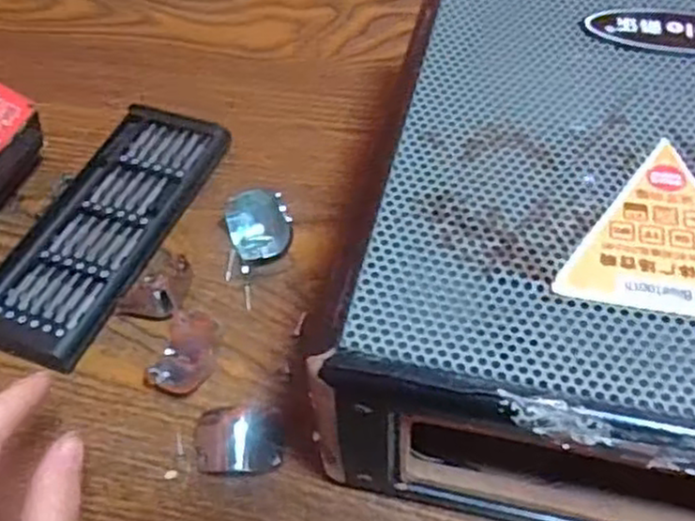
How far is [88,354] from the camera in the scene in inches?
13.30

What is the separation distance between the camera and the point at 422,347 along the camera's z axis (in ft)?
0.74

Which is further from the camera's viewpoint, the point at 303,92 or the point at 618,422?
the point at 303,92

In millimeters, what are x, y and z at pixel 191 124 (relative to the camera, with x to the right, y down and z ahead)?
(-84, -74, 408)

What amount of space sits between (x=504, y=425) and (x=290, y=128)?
0.835 feet

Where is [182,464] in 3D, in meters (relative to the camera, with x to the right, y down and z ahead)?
(-0.068, 0.084, 0.307)

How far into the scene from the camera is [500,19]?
1.056ft

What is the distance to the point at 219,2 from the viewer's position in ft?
1.64

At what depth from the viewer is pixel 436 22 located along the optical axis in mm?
319

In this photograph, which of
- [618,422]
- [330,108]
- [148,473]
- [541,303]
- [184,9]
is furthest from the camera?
[184,9]

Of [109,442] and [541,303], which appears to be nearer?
[541,303]

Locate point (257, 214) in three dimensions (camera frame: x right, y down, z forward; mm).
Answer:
(-45, -23, 375)

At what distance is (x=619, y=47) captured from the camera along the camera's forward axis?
1.013 feet

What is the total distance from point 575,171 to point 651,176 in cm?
2.7

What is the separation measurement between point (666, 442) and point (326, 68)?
314mm

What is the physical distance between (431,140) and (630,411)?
0.396 ft

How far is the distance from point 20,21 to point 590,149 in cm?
39.0

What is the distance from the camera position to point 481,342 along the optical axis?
8.95 inches

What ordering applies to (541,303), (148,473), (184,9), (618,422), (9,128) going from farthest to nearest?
(184,9)
(9,128)
(148,473)
(541,303)
(618,422)

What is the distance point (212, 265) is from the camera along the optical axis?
370 mm

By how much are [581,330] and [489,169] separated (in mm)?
72

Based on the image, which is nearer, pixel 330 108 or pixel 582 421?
pixel 582 421

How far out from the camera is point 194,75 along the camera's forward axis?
1.494ft
